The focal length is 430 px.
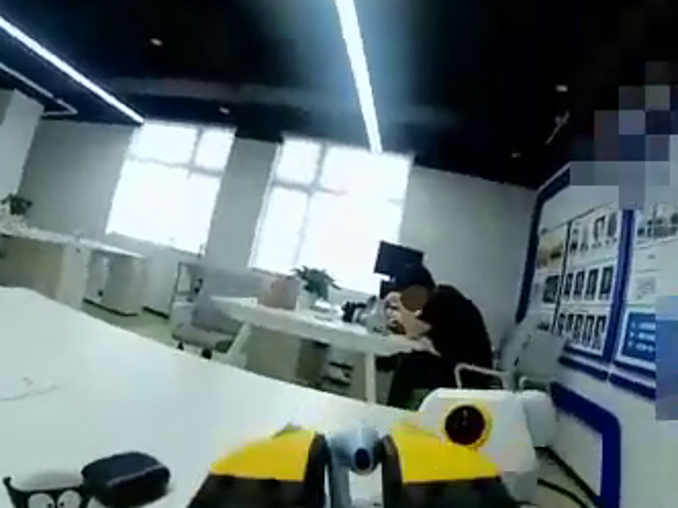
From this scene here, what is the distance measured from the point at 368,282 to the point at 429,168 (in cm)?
157.7

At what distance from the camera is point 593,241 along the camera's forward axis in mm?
2852

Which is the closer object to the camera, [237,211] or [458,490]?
[458,490]

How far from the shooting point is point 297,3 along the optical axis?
8.629 ft

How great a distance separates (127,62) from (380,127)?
2.83 meters

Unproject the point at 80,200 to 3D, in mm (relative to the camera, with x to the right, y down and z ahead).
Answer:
(-3779, -723, 5451)

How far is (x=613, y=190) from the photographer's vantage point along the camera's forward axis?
8.487 feet

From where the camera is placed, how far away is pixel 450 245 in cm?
493.4

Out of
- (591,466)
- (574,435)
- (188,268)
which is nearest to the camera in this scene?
(591,466)

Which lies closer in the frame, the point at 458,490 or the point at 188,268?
the point at 458,490

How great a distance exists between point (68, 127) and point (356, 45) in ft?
17.61

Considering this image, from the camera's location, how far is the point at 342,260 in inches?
199.43

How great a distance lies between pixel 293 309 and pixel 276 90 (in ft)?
7.88

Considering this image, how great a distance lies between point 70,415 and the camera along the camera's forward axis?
43.5 cm

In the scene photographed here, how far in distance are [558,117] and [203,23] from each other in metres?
3.18

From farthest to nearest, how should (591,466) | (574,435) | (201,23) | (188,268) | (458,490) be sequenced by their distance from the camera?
(188,268) > (201,23) > (574,435) > (591,466) > (458,490)

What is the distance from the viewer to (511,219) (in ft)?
15.99

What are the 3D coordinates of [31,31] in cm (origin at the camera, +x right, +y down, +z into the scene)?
(-319.7, -221.8, 314.4)

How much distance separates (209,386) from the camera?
733mm

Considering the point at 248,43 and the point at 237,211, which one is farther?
the point at 237,211

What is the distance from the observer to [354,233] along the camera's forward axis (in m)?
5.09

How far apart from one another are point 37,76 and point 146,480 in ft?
20.33

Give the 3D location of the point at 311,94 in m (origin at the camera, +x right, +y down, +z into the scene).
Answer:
(-0.278, -1.561, 4.034)
